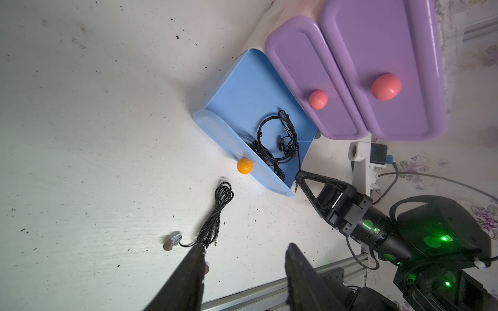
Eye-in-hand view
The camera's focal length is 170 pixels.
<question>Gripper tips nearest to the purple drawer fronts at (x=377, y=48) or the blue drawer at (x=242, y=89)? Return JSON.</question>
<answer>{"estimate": "purple drawer fronts"}</answer>
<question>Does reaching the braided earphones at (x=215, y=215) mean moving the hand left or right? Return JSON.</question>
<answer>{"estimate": "left"}</answer>
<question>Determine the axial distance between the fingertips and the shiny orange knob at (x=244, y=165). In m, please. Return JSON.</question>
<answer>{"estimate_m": 0.152}</answer>
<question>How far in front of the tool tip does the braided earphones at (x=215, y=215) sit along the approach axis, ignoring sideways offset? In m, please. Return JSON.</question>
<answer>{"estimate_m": 0.133}</answer>
